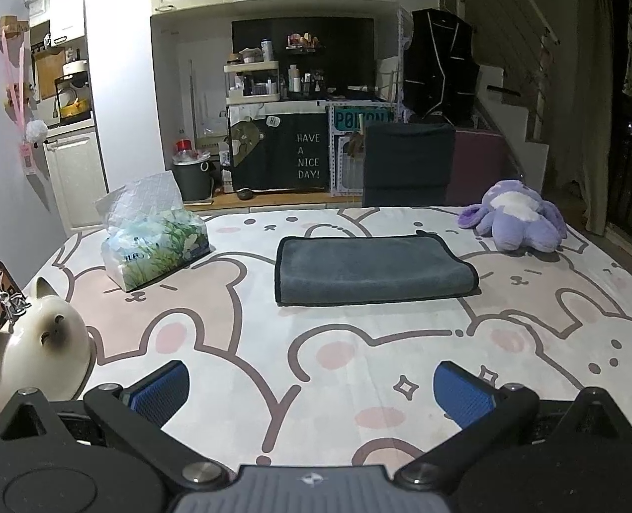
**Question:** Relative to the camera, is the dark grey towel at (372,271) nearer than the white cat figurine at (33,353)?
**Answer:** Nope

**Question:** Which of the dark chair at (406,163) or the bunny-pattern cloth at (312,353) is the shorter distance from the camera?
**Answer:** The bunny-pattern cloth

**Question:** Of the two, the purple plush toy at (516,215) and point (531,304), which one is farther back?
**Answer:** The purple plush toy at (516,215)

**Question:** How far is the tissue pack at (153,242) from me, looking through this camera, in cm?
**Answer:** Approximately 53.1 cm

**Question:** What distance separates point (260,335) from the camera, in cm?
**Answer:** Approximately 44.0 cm

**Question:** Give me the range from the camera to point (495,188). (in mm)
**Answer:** Approximately 715 mm

